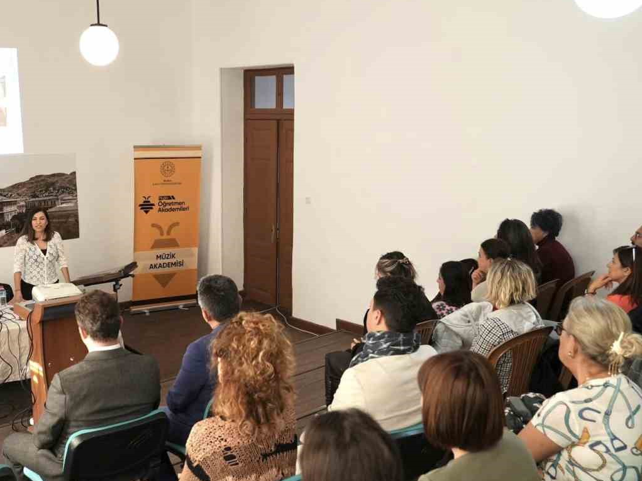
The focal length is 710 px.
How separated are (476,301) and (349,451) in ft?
10.8

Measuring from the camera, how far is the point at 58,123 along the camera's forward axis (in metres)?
6.95

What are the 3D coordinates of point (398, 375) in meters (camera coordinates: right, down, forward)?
(0.30, 0.52, 2.78)

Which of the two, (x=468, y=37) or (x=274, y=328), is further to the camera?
(x=468, y=37)

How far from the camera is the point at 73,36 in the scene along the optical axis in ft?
22.8

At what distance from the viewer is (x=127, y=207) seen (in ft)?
25.1

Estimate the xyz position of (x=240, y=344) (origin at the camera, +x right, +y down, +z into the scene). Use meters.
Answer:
(-0.27, 0.35, 2.36)

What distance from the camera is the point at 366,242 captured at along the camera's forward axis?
21.3ft

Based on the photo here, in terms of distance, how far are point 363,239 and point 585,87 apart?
230cm

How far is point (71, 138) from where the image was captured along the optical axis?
7.06m

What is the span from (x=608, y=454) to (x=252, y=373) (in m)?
1.13

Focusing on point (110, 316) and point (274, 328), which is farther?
point (110, 316)

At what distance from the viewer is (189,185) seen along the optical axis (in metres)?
7.79

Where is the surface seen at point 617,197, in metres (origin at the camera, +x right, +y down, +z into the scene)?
(1.97, -0.28, 4.96)

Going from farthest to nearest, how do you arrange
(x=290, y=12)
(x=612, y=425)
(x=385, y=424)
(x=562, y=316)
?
(x=290, y=12), (x=562, y=316), (x=385, y=424), (x=612, y=425)

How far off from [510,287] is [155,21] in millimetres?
5424

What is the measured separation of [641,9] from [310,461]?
4.31m

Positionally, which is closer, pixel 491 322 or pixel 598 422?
pixel 598 422

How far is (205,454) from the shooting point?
7.20 ft

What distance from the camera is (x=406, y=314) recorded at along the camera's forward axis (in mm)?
2869

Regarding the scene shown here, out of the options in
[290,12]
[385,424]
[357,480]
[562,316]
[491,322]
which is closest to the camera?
[357,480]

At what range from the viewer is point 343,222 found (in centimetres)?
669

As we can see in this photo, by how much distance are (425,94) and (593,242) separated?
1771 millimetres
